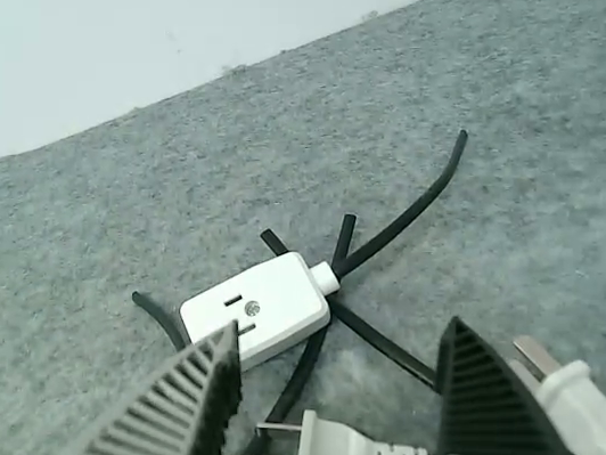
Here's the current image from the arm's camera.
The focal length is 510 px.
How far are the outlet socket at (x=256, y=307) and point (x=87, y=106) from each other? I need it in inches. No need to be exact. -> 11
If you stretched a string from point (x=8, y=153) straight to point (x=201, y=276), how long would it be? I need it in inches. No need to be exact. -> 9
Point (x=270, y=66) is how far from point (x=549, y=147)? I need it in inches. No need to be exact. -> 9
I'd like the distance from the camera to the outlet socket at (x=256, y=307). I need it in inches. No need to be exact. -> 7
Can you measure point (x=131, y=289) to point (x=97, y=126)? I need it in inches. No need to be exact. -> 8
